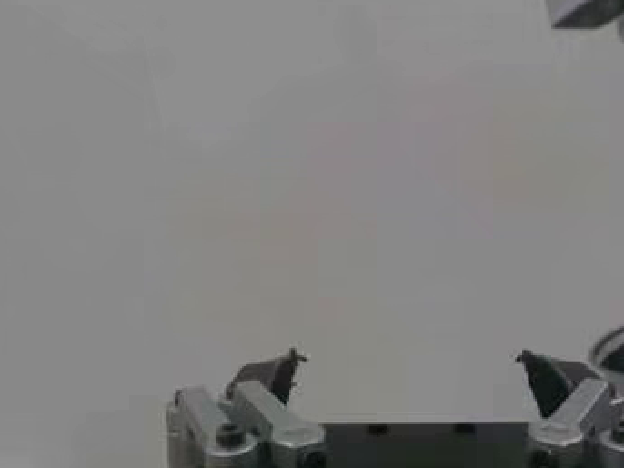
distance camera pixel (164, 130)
~72cm
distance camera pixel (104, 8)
~73cm
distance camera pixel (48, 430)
~74cm
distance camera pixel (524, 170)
~66cm
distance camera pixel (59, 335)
~74cm
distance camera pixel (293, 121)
~70cm
